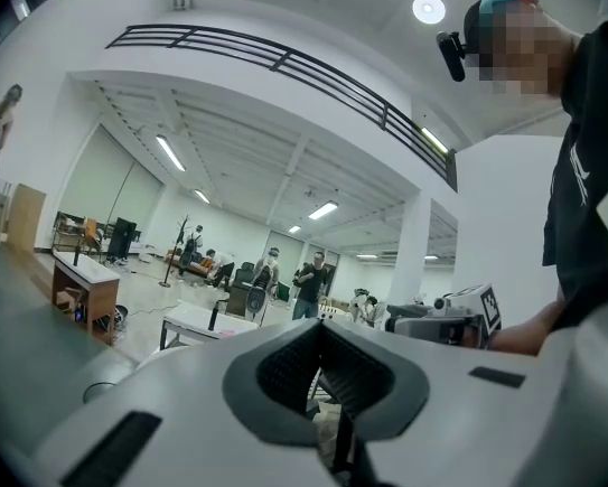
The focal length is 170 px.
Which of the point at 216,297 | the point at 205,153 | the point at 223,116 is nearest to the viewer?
the point at 223,116

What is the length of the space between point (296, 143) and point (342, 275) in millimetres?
4494

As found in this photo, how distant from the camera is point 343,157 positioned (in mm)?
2026

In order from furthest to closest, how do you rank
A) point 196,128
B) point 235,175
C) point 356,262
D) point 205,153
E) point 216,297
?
point 356,262 → point 216,297 → point 235,175 → point 205,153 → point 196,128

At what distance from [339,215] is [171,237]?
5413 mm

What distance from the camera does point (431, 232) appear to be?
10.413 feet

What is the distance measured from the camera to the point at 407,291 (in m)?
1.521

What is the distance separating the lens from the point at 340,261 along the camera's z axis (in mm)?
5555

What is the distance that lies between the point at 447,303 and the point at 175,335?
9.148ft

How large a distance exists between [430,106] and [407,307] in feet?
13.473

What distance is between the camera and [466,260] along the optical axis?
5.585 feet

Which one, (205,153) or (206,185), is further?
(206,185)

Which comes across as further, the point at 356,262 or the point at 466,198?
the point at 356,262

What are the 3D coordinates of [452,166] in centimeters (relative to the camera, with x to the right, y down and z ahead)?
(270.6, -143.9, 227.8)

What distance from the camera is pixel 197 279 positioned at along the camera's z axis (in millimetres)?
4926

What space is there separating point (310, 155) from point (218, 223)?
4.346 meters

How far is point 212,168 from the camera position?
135.58 inches

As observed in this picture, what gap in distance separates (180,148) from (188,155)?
21.6 cm

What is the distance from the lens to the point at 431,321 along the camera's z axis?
0.154 metres

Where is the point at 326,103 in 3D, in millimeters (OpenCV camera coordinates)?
(199, -1405, 1398)

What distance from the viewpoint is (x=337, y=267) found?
5.526 meters

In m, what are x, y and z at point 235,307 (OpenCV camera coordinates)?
(-1.385, 1.279, 3.207)

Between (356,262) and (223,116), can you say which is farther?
(356,262)
